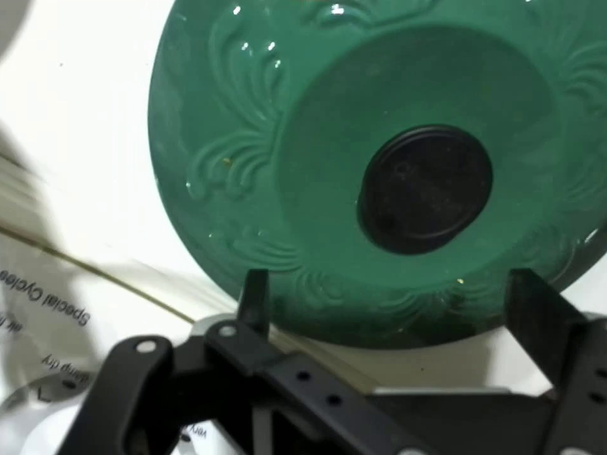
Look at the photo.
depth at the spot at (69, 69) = 19.4 centimetres.
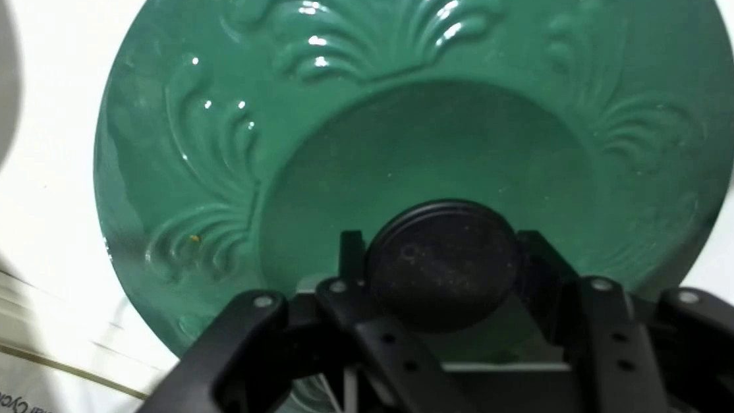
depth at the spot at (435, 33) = 13.4 centimetres.
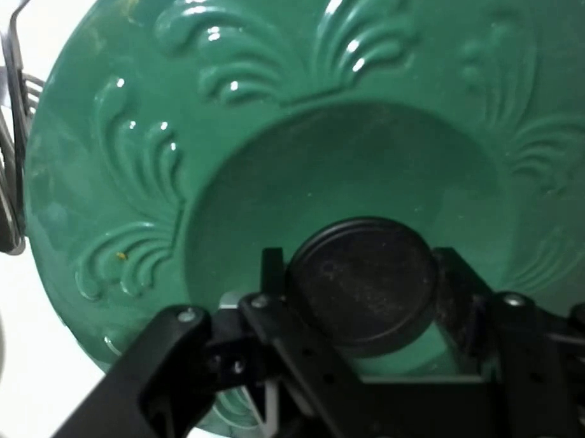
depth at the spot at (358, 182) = 14.7 centimetres.
